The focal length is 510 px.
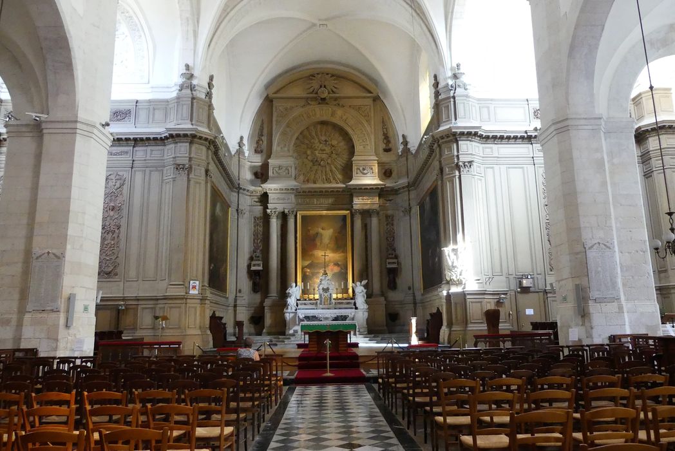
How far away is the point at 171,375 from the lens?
20.5ft

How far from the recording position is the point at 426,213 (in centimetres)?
2258

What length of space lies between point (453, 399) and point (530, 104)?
57.2 ft

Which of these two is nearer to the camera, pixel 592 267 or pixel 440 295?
pixel 592 267

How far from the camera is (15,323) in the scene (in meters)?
10.4

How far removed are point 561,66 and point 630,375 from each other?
7923mm

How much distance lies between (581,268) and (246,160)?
19.4 meters

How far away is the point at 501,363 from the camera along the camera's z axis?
275 inches

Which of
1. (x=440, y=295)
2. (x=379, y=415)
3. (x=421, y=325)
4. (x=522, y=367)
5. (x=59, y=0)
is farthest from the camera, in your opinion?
(x=421, y=325)

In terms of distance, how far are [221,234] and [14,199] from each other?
38.2 ft

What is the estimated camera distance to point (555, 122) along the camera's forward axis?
11.5 m

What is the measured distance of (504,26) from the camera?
20391 mm

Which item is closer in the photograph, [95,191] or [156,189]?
[95,191]

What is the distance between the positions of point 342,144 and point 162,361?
20733 mm

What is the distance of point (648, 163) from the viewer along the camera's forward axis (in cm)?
1945

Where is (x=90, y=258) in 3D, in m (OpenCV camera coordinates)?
(-5.44, 0.72, 11.27)

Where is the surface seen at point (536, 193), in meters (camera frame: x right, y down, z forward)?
(7.51, -1.20, 19.27)

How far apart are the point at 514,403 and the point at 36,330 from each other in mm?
9762

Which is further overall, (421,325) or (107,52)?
(421,325)

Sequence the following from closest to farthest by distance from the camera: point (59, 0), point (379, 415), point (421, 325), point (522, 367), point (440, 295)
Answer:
point (522, 367) → point (379, 415) → point (59, 0) → point (440, 295) → point (421, 325)

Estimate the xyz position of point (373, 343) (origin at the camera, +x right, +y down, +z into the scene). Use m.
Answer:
(1.52, 4.90, 21.31)

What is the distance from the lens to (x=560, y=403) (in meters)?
7.06

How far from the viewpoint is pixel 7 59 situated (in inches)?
454
